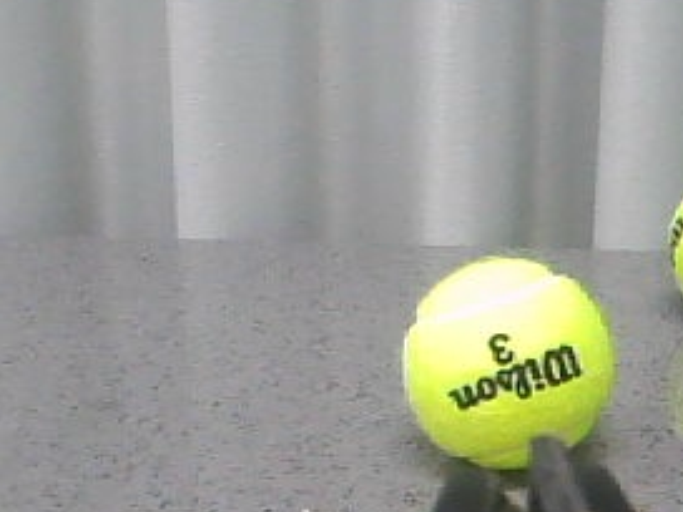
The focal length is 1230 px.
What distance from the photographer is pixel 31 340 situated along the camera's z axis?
0.541 metres

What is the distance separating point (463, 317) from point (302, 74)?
34.7cm

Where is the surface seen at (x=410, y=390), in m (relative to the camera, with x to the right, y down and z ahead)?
(0.022, 0.043, 0.391)

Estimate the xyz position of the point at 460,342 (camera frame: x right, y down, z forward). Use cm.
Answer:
(3.6, 2.6, 37.4)

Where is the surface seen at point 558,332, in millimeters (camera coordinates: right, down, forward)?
(66, 23, 372)

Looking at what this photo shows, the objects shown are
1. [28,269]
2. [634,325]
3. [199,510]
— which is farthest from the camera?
[28,269]

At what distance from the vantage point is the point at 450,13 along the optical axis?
643mm

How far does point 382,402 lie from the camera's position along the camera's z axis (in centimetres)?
45.8

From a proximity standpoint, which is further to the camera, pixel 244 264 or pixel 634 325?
pixel 244 264

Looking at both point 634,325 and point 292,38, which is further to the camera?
point 292,38

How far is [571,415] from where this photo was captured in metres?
0.374

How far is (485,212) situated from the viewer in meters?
0.680

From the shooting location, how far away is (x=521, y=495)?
14.86 inches

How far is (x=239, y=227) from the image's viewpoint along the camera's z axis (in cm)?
70.6

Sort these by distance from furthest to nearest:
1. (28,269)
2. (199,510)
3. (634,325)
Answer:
(28,269), (634,325), (199,510)

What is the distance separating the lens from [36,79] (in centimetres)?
71.9

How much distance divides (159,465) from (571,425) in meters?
0.135

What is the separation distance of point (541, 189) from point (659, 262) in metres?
0.087

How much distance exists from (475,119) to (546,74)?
0.051 meters

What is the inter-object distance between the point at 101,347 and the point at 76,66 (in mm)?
247

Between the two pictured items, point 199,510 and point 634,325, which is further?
point 634,325

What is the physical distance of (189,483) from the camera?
401mm

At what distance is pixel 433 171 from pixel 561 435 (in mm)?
317
